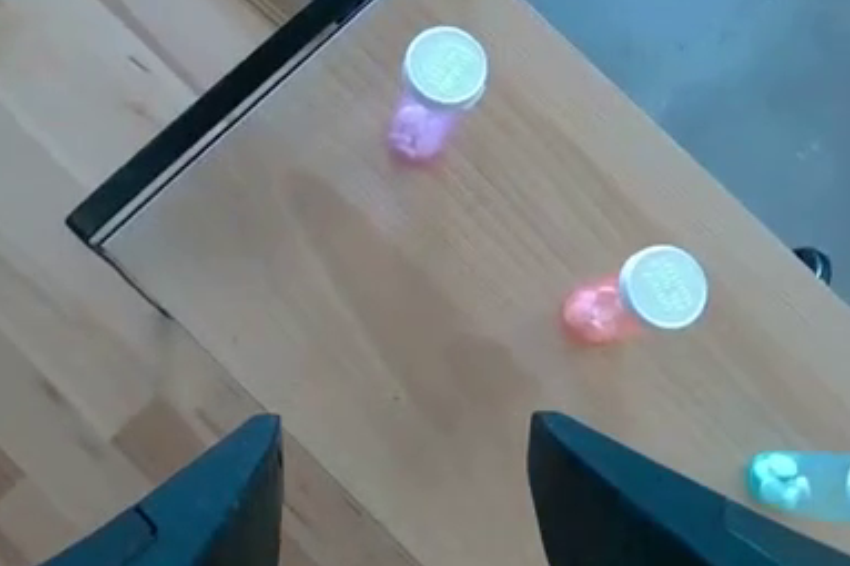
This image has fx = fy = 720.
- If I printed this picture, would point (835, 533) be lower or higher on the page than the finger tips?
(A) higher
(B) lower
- (B) lower
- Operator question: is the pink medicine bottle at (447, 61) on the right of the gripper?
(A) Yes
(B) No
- (A) Yes
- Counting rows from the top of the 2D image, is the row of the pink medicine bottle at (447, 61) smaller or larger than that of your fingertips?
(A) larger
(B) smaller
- (B) smaller
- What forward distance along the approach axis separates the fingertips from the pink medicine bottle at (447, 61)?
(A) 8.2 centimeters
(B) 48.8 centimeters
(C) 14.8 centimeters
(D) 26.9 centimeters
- (C) 14.8 centimeters
